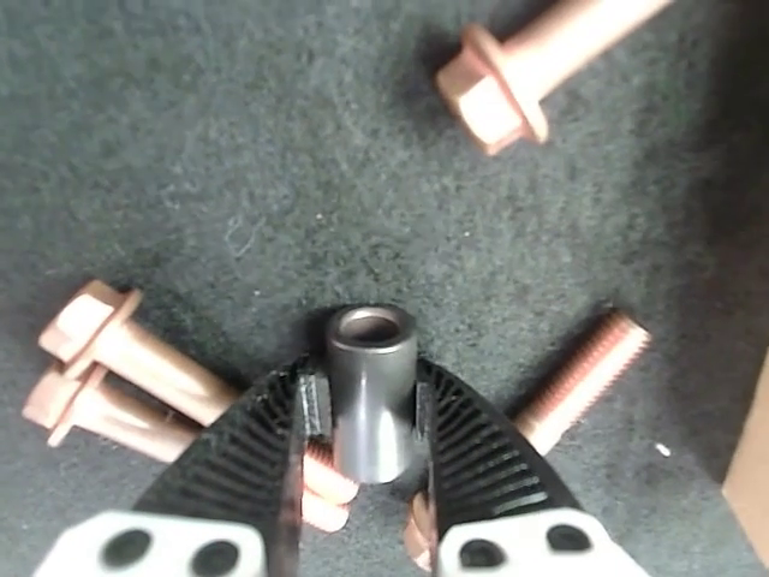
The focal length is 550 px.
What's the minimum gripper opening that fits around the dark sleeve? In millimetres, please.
That'd be about 18 millimetres.

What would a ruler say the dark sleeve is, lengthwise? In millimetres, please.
It comes to about 40 millimetres.

